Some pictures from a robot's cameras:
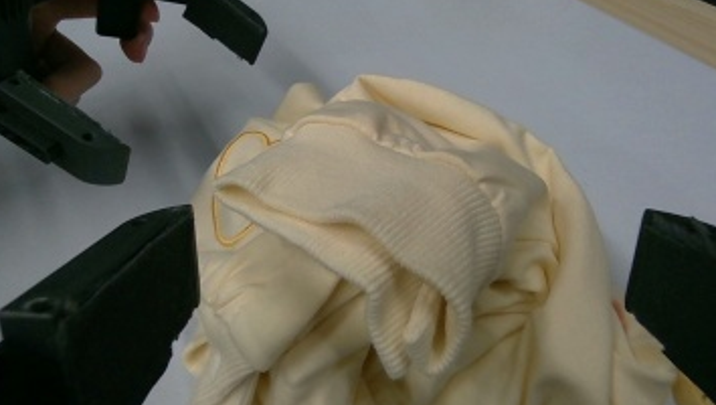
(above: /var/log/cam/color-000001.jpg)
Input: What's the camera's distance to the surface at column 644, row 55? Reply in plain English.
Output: Relative to the camera, the surface at column 644, row 55 sits at a depth of 269 mm.
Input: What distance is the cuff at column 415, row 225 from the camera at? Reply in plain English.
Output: Looking through the camera, the cuff at column 415, row 225 is about 108 mm away.
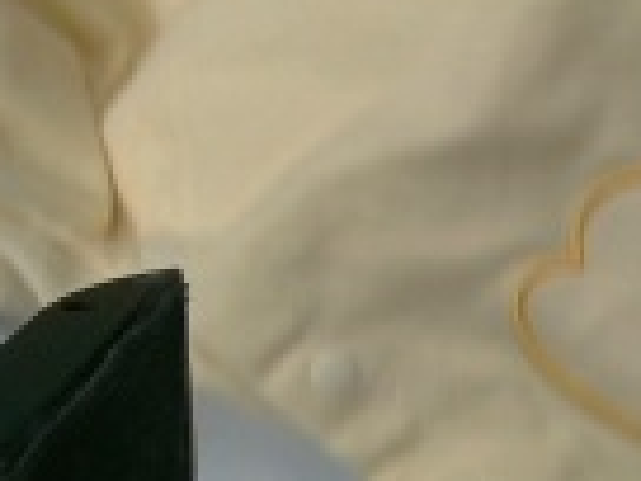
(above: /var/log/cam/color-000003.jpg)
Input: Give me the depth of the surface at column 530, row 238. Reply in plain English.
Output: The distance between the camera and the surface at column 530, row 238 comes out to 194 mm.
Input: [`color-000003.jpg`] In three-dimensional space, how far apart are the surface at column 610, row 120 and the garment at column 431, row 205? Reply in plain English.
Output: The surface at column 610, row 120 and the garment at column 431, row 205 sit about 38 mm from each other.
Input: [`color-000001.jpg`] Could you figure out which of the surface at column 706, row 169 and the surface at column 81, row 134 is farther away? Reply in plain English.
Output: Of the surface at column 706, row 169 and the surface at column 81, row 134, the one sitting further away is the surface at column 706, row 169.
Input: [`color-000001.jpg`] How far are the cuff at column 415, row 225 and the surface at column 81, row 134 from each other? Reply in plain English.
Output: The Euclidean distance from the cuff at column 415, row 225 to the surface at column 81, row 134 measures 112 mm.
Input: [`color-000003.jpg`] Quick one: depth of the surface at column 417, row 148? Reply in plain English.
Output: Seen from the camera, the surface at column 417, row 148 lies at a depth of 193 mm.
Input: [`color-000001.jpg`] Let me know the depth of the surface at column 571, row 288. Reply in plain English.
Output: Measured from the camera, the surface at column 571, row 288 is 132 mm away.
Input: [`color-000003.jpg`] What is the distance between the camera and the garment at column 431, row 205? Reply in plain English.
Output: The garment at column 431, row 205 lies at roughly 195 mm from the camera.
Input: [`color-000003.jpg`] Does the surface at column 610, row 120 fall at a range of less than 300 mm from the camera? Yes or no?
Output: yes
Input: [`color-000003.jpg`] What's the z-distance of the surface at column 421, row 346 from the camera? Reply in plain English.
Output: From the lens, the surface at column 421, row 346 is about 199 mm away.
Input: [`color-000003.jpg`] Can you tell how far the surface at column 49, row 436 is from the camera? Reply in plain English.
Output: The surface at column 49, row 436 is at a depth of 73 mm.
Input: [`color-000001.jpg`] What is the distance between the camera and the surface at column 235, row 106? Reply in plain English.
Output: The photo places the surface at column 235, row 106 at a depth of 288 mm.
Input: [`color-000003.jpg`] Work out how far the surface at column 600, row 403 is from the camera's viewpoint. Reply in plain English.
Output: In camera coordinates, the surface at column 600, row 403 has a depth of 188 mm.
